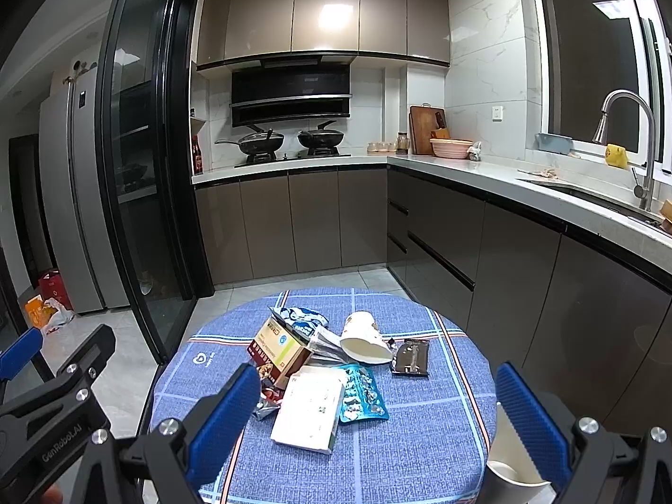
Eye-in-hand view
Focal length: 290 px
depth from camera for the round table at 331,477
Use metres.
0.267 m
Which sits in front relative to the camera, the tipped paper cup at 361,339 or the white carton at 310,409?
the white carton
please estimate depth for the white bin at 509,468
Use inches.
16.8 in
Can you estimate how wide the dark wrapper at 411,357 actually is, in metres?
0.052 m
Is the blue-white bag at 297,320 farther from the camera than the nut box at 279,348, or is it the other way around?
the blue-white bag
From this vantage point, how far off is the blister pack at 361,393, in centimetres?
37.7 cm
